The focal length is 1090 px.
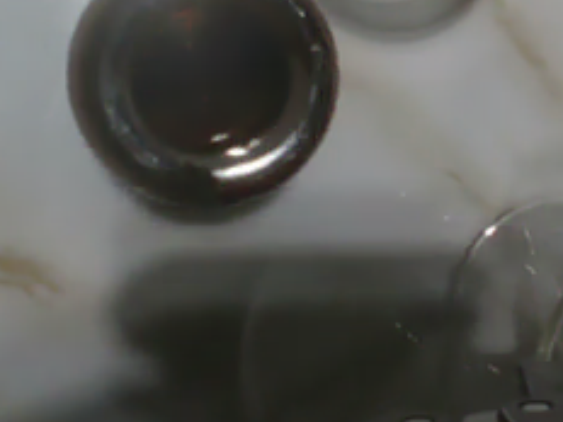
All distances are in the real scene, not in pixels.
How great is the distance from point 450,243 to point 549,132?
1.73 inches

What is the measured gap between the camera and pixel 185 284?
0.309m

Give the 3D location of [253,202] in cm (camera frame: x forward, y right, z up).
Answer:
(30.8, -0.8, 0.2)

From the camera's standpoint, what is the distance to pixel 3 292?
0.996 ft

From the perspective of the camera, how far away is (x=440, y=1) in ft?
1.001

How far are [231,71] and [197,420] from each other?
13.4 centimetres

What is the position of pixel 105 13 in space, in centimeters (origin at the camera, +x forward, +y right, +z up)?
(21.4, -3.3, 3.8)

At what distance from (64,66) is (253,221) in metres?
0.064

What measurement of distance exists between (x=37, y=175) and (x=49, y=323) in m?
0.039

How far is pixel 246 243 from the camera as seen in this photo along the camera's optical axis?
12.16 inches

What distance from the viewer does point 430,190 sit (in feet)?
1.025

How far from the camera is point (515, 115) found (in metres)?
0.312

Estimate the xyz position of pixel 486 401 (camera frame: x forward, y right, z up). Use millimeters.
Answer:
(323, 60, -56)

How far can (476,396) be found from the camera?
32.2cm

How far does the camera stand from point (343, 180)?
31.0 cm

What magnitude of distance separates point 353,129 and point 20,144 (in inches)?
3.43

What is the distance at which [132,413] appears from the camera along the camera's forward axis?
1.023 feet

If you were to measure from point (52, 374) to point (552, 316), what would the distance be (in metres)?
0.140
